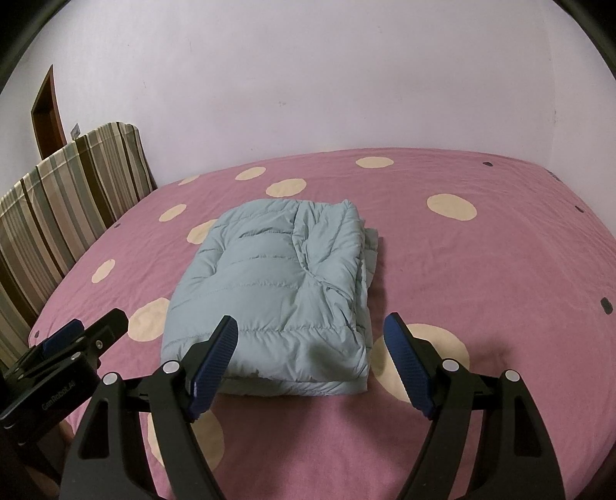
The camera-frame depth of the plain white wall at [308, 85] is 0.60 m.
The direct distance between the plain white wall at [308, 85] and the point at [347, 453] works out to 0.85 m.
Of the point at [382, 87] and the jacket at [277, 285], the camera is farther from the point at [382, 87].
